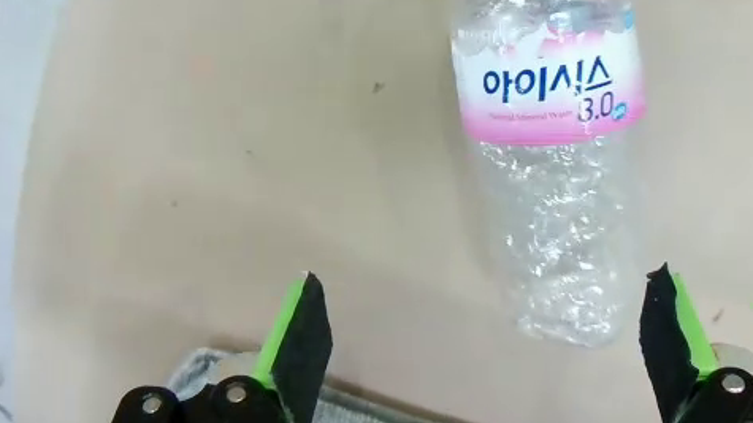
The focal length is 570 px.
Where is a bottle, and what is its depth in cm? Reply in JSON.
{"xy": [546, 53], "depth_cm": 15.0}
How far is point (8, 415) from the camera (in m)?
0.26
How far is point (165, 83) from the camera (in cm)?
19.9
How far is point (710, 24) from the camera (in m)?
0.20
